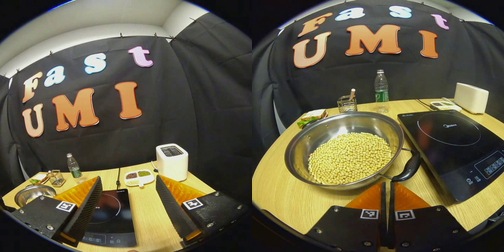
Query: Compute the depth of the sandwich near (312, 115) in camera coordinates. (in cm)
Result: 47.8 centimetres
Query: Quick one: depth of the little tray near (444, 104)? (in cm)
Result: 55.6 centimetres
Query: Depth check: which is nearer the camera, the white toaster near (471, 96) or the induction cooktop near (457, 140)?
Result: The induction cooktop
Query: For the log: distance between the big shiny pot near (302, 154) and the induction cooktop near (457, 140)? (in cm)
Result: 39.0 centimetres
Query: So how far away from us is the point at (461, 193) in this picture? (in cm)
Result: 10.1 centimetres
